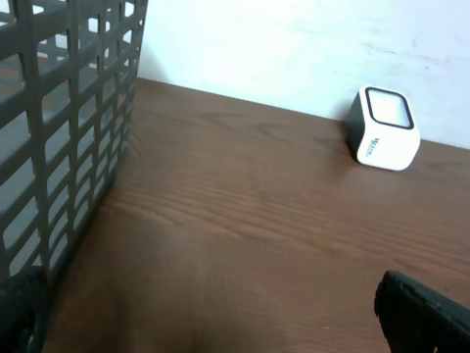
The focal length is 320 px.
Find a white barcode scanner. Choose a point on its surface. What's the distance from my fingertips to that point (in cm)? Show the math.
Where the fingertips would meet: pixel (218, 290), depth: about 9.5 cm
White barcode scanner: pixel (383, 133), depth: about 46.0 cm
Ahead = object depth - fingertip depth = 46.0 - 9.5 = 36.5 cm
Right of the fingertips: about 23.6 cm
Down from the fingertips: about -9.7 cm
Straight-line distance = sqrt(ahead^2 + right^2 + down^2) = sqrt(36.5^2 + 23.6^2 + (-9.7)^2) = 44.5 cm
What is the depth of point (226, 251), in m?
0.308
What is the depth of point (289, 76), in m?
0.569
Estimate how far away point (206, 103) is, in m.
0.556
